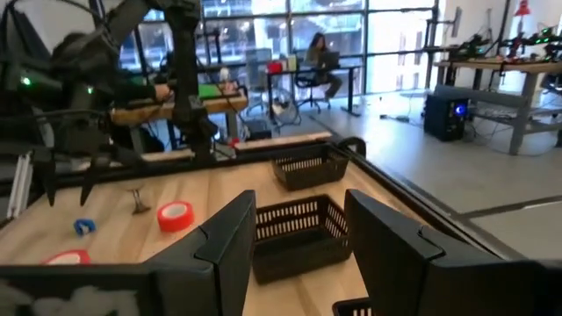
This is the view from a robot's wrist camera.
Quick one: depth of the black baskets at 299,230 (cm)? Its depth is about 45.2 centimetres.
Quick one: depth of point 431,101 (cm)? Its depth is about 335.2 centimetres.
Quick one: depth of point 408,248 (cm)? Its depth is about 6.4 centimetres.
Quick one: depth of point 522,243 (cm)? Its depth is about 156.5 centimetres.
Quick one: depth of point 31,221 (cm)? Its depth is about 54.1 centimetres.
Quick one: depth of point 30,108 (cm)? Its depth is about 42.4 centimetres.
